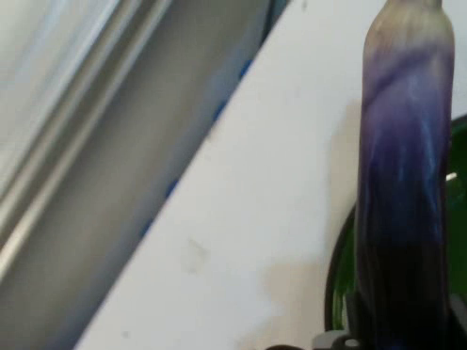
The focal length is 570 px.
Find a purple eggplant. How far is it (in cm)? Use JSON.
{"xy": [409, 49], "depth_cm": 15.3}
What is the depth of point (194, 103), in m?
0.56
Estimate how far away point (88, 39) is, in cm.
47.2
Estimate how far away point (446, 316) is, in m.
0.16
